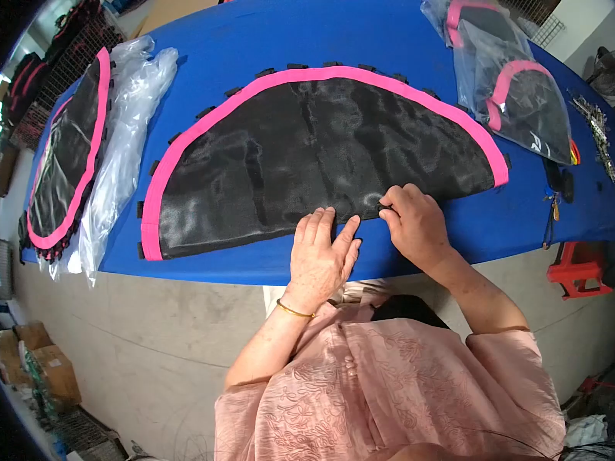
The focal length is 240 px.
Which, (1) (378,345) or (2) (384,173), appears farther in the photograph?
(2) (384,173)

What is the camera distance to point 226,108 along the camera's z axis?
0.444 m

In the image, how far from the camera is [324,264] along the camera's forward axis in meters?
0.345

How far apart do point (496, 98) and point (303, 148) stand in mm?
474

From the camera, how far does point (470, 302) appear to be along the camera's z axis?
0.936 ft

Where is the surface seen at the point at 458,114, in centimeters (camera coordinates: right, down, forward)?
(30.4, -24.1, 37.2)

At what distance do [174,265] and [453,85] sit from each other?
75.3 cm

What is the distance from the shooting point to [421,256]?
30.4 centimetres

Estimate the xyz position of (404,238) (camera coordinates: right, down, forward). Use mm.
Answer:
(137, 11, 315)

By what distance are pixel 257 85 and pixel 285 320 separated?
48.0cm

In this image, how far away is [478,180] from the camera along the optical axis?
371 millimetres

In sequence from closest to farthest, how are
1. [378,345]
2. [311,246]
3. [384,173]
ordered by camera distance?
[378,345], [311,246], [384,173]

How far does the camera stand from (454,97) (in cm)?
42.2

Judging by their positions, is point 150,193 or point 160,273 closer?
point 150,193

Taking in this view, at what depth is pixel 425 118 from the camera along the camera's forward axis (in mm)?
389

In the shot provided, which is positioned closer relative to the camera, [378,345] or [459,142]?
[378,345]

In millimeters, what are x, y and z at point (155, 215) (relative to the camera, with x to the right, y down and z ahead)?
(-281, -26, 370)

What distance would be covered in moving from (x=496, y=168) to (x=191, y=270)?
2.002 feet

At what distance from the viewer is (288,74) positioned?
44.5 cm

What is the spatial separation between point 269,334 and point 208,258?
169 millimetres

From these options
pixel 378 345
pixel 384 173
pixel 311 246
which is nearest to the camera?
pixel 378 345

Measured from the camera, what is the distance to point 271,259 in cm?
40.6

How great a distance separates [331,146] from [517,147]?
460 mm
